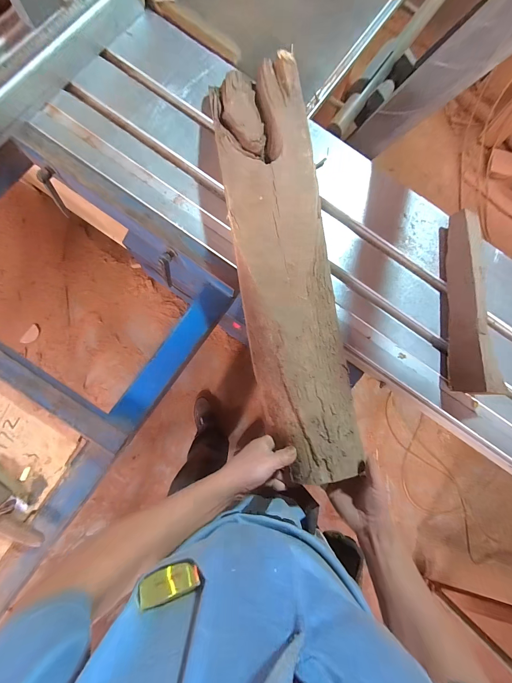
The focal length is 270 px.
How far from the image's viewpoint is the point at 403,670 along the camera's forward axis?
0.20 metres

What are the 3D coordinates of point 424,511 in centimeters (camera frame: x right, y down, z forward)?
(83.0, 83.7, 133.1)

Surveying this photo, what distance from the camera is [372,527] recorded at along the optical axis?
434 millimetres

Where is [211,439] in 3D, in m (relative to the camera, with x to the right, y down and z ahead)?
(-0.204, 0.450, 1.244)

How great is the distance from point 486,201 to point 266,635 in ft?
7.24

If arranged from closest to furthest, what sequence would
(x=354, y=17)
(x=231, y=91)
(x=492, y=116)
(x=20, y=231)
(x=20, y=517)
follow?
(x=20, y=517), (x=231, y=91), (x=354, y=17), (x=20, y=231), (x=492, y=116)

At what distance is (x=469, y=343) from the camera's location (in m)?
0.49

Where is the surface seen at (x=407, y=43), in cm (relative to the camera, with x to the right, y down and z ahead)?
(36.4, -71.4, 64.9)

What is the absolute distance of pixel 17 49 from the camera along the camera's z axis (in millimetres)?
482

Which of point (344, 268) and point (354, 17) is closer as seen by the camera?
point (344, 268)

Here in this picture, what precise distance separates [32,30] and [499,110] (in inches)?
85.81

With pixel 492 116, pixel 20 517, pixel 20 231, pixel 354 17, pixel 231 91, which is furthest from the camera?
pixel 492 116

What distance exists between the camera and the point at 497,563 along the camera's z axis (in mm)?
1344

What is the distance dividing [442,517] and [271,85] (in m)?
1.80

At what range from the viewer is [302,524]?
0.44m

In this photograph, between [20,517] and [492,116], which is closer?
[20,517]

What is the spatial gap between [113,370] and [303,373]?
3.782ft

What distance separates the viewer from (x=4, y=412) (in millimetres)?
469

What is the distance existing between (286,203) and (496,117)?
1989 millimetres

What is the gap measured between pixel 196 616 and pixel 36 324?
4.786ft

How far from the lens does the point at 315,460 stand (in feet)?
1.44

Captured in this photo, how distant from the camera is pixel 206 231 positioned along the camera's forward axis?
0.53m
